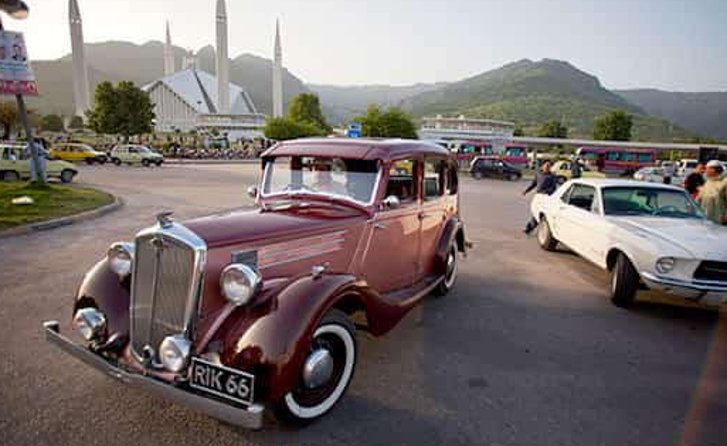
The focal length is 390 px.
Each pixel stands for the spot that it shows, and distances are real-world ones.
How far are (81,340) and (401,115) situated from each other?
177 ft

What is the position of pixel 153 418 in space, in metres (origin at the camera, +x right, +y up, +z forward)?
(-1.34, -1.26, 2.68)

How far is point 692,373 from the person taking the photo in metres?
3.20

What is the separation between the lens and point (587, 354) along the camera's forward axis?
3493mm

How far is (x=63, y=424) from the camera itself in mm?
2634

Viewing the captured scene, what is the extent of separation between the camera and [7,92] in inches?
438

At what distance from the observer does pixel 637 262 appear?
4165 millimetres

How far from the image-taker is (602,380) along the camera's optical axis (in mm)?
3100

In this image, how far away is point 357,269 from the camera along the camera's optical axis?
346 centimetres

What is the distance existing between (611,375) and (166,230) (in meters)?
3.58

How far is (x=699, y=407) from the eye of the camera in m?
2.76

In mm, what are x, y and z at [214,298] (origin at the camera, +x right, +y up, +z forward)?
(-938, -475, 2591)

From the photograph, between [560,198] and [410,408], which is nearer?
[410,408]

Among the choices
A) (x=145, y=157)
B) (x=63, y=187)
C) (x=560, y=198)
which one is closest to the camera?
(x=560, y=198)

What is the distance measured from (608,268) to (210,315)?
184 inches

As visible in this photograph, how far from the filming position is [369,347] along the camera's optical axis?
3661mm

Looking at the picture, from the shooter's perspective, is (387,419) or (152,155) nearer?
(387,419)

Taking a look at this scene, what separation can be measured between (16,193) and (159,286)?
11470 mm

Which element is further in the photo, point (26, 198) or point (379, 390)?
point (26, 198)

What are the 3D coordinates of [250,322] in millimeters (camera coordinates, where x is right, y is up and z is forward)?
(-675, -596, 2443)

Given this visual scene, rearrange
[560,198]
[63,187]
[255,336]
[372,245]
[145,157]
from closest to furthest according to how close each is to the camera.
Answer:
1. [255,336]
2. [372,245]
3. [560,198]
4. [63,187]
5. [145,157]

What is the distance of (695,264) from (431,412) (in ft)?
10.4

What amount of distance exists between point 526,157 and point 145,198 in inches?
1251
